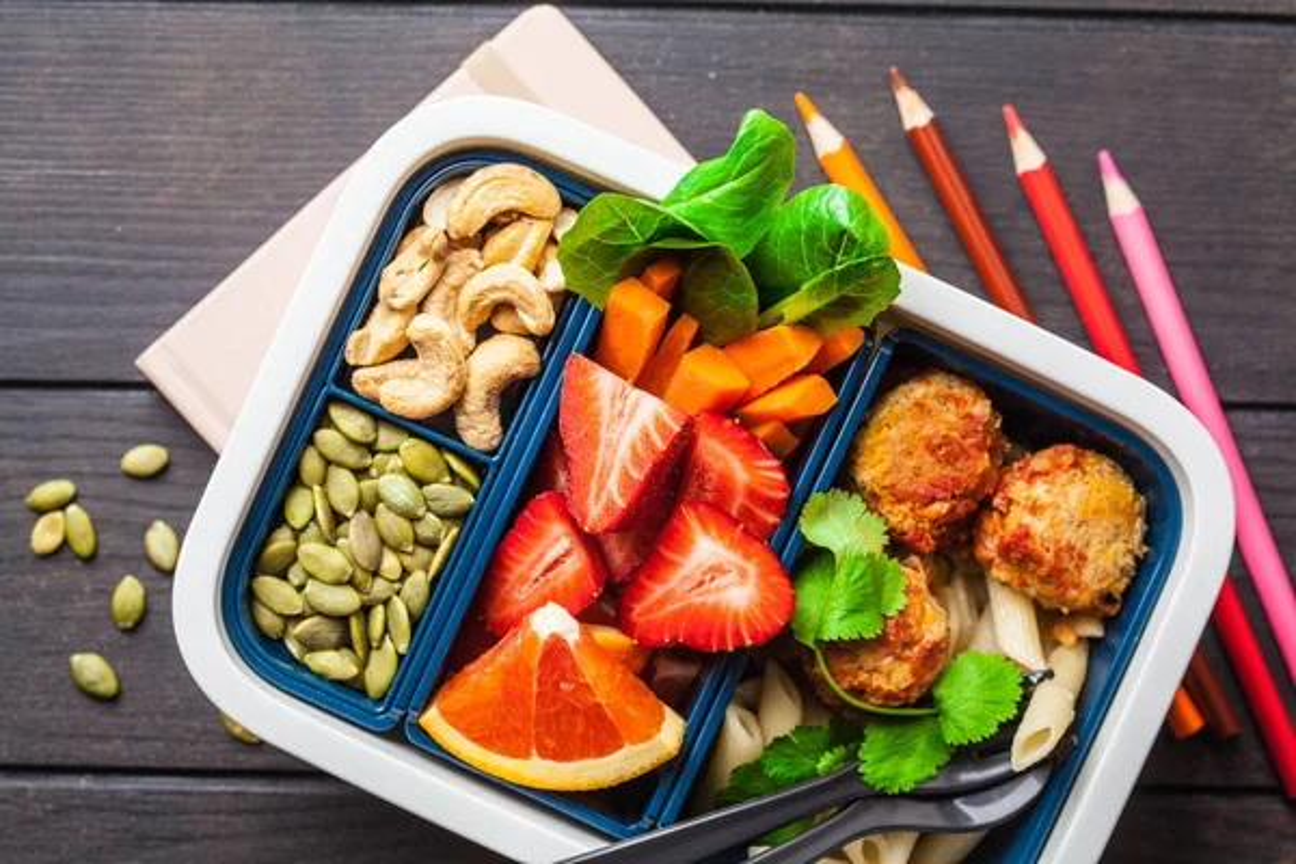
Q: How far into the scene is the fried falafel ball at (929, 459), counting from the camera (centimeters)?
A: Close to 39.3 centimeters.
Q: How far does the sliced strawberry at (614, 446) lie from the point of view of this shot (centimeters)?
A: Depth: 38.1 centimeters.
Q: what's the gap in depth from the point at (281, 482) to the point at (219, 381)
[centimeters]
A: My estimate is 6.2 centimeters.
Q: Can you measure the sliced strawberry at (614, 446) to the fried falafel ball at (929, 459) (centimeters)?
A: Roughly 6.6 centimeters in a straight line.
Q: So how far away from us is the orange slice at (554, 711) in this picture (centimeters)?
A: Depth: 38.4 centimeters.
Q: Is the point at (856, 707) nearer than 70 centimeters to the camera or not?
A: Yes.
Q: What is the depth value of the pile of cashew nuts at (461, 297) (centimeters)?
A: The camera is 38.8 centimeters from the pile of cashew nuts at (461, 297).
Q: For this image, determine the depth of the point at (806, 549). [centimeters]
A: Close to 40.2 centimeters.
